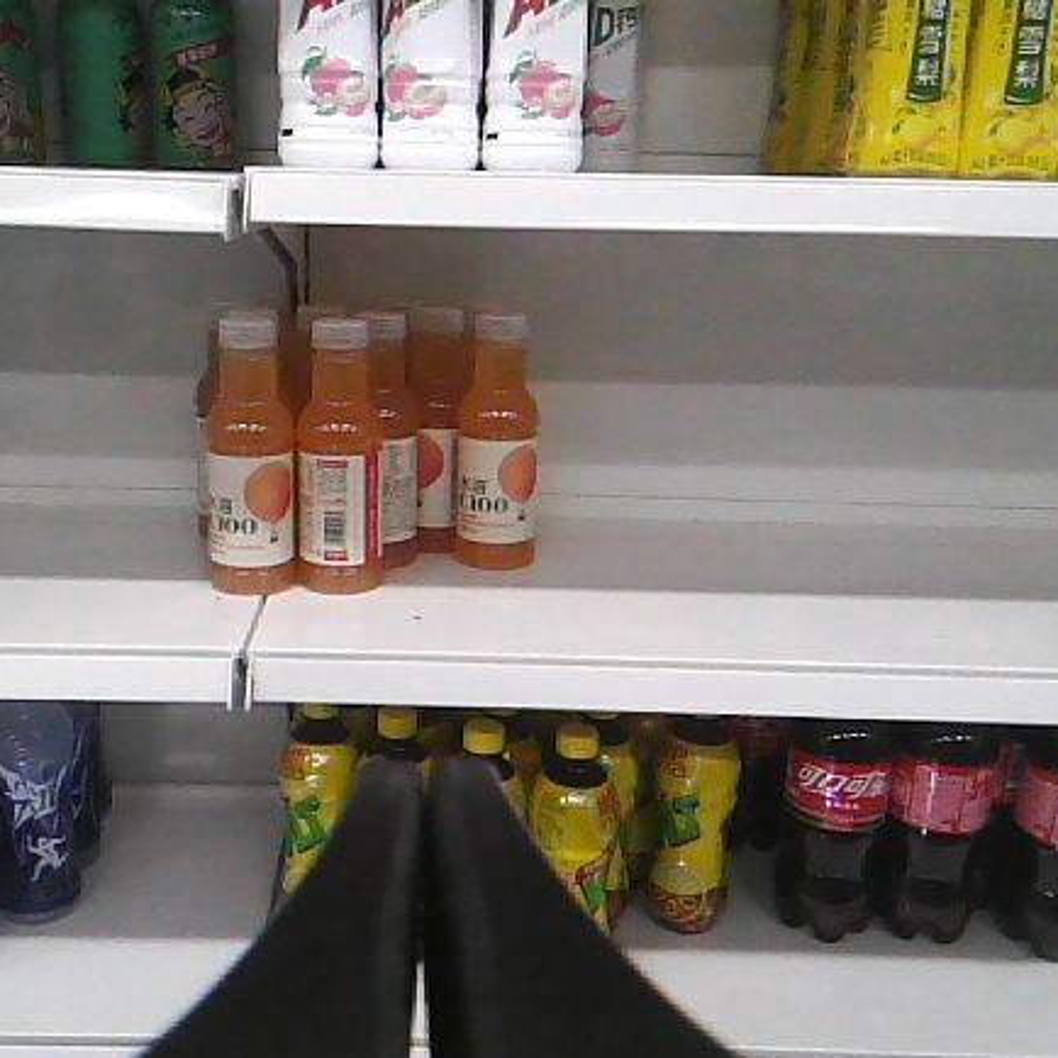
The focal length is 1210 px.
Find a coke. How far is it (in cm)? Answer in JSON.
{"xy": [839, 761], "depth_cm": 94.1}
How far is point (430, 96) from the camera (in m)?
0.75
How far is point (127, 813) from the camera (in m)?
1.15
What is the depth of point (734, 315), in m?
1.05
